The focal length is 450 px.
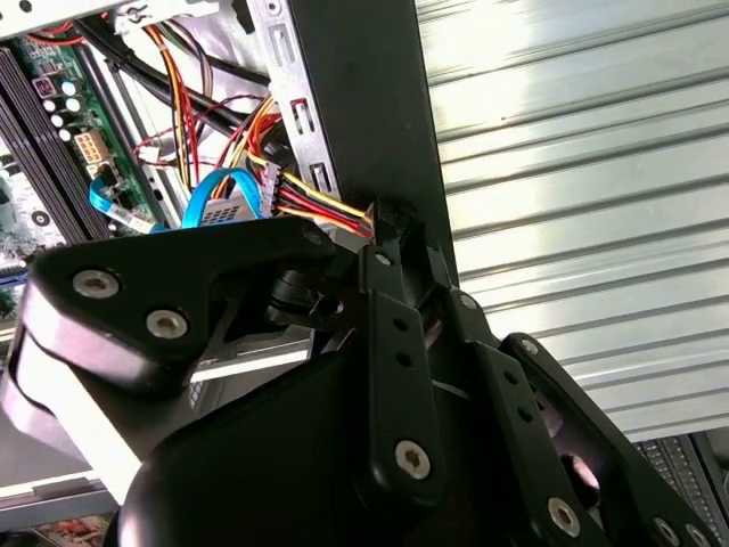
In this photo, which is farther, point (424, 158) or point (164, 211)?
point (164, 211)

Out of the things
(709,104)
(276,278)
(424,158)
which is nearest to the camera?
(276,278)

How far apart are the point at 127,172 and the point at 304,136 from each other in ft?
0.71

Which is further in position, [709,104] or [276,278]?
[709,104]

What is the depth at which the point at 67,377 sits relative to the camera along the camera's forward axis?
0.07m

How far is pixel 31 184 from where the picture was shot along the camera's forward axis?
1.007 feet

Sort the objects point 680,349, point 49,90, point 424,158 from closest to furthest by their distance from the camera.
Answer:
1. point 424,158
2. point 49,90
3. point 680,349

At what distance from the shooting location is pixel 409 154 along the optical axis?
155 millimetres

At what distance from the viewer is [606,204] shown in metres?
0.35

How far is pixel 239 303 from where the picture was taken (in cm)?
10.0

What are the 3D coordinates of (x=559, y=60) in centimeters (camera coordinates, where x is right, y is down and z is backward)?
(13.3, -14.2, -30.2)

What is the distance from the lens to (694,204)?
0.36 metres

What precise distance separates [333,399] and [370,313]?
2.0 cm

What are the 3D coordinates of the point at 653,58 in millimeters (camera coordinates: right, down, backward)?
(197, -144, -302)

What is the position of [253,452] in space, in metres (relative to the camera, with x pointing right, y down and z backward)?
(-0.016, 0.026, -0.064)

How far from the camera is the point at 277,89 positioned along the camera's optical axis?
14.7 cm

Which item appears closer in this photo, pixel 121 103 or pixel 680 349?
pixel 121 103

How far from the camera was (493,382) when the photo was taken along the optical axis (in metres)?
0.09

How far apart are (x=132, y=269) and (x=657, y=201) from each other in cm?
39.4

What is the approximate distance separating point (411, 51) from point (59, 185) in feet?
0.93

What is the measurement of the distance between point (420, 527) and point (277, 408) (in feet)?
0.09

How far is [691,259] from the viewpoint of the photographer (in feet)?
1.25

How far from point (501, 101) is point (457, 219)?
92 millimetres
